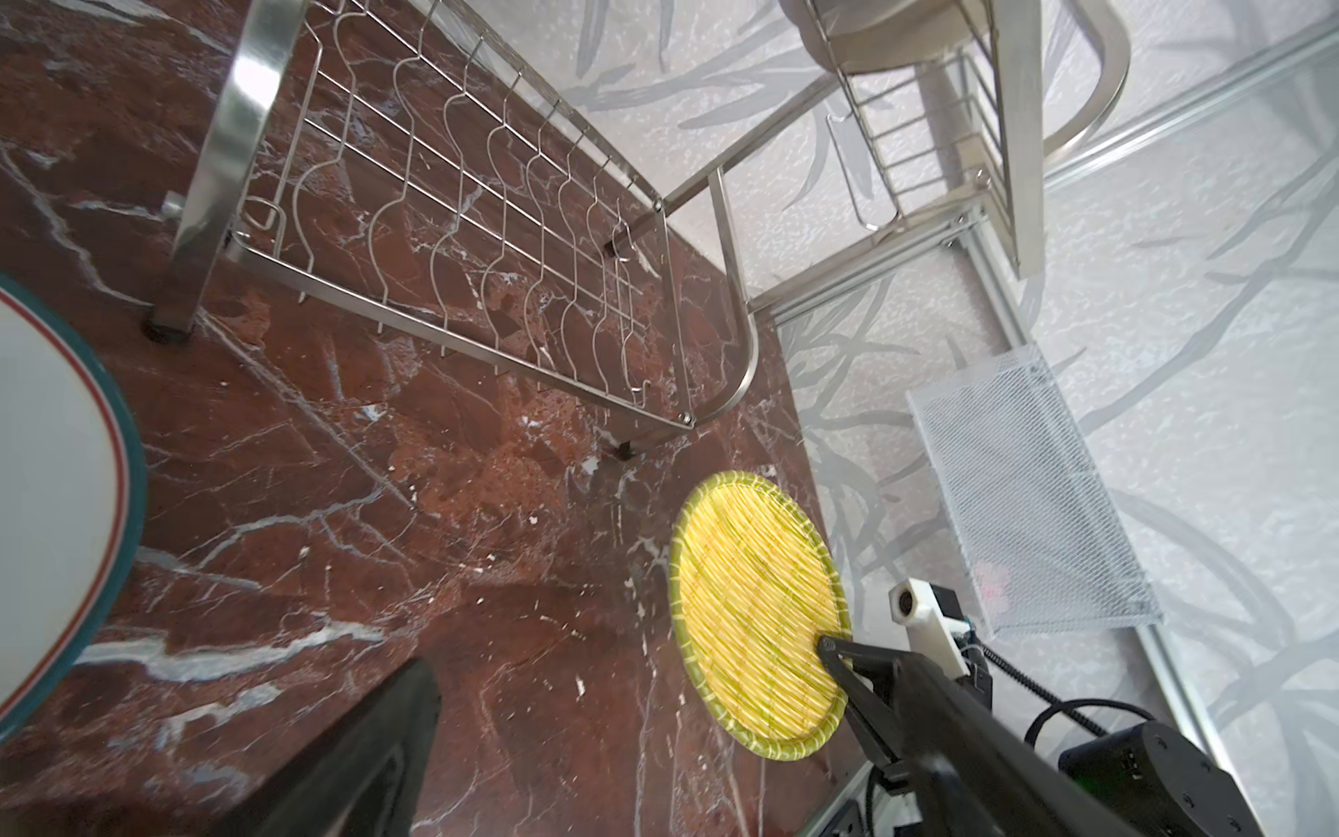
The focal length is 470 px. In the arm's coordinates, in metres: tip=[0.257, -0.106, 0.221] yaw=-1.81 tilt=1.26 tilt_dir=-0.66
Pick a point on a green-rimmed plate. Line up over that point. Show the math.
Green-rimmed plate: at (755, 588)
Where the gripper would land: (276, 725)
Offset right in the picture ≈ 0.236 m
Offset up in the picture ≈ 0.082 m
Picture right, in the arm's axes = (cos(yaw), sin(yaw)) = (cos(-1.81), sin(-1.81)) = (-0.237, -0.972)
Picture up, in the arm's axes = (-sin(yaw), cos(yaw)) = (0.972, -0.237)
Move = offset right × picture right + offset up × picture up = 0.236 × (-0.237, -0.972) + 0.082 × (0.972, -0.237) = (0.024, -0.249) m
Goal = tip + move = (0.257, -0.106) + (0.024, -0.249) = (0.281, -0.355) m
Length of the move = √(0.024² + (-0.249)²) = 0.250 m
Lined up already (within 0.02 m)? 0.250 ≥ 0.02, so no
